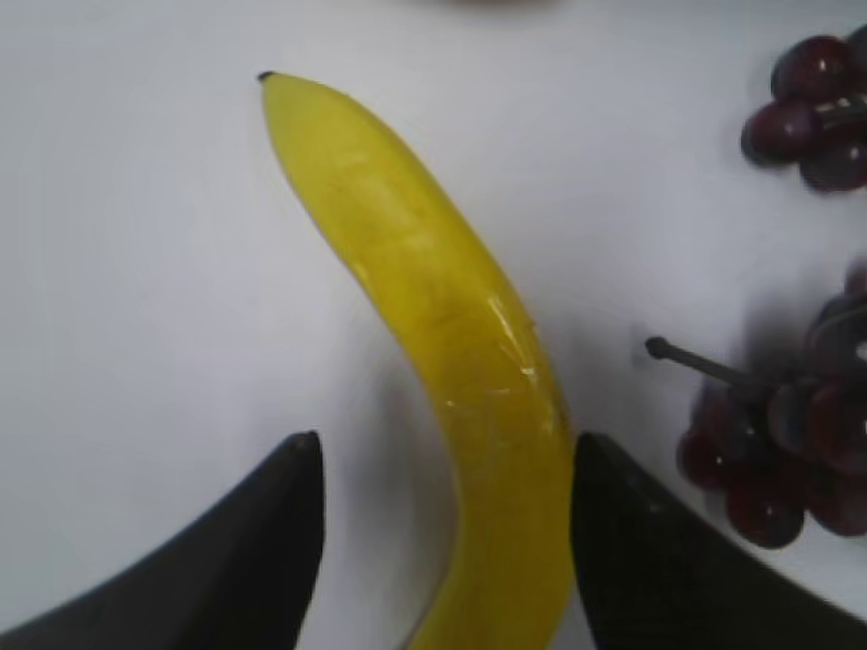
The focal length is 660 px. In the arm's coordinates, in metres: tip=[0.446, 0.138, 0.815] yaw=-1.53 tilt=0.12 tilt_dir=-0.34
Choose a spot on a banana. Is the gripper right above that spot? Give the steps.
Banana: pixel (434, 312)
Spot straight below the gripper: (444, 444)
Error right in the picture ≈ -0.002 m
Error up in the picture ≈ 0.027 m
Picture right, in the arm's axes = (cos(yaw), sin(yaw)) = (cos(-1.53), sin(-1.53)) = (0.041, -0.999)
Picture up, in the arm's axes = (-sin(yaw), cos(yaw)) = (0.999, 0.041)
Move = error right · picture right + error up · picture up = -0.002 · (0.041, -0.999) + 0.027 · (0.999, 0.041) = (0.027, 0.003) m
Target = tip + move = (0.446, 0.138) + (0.027, 0.003) = (0.473, 0.141) m
Distance to move = √(0.027² + 0.003²) = 0.027 m
Lined up (within 0.02 m)? 0.027 ≥ 0.02, so no
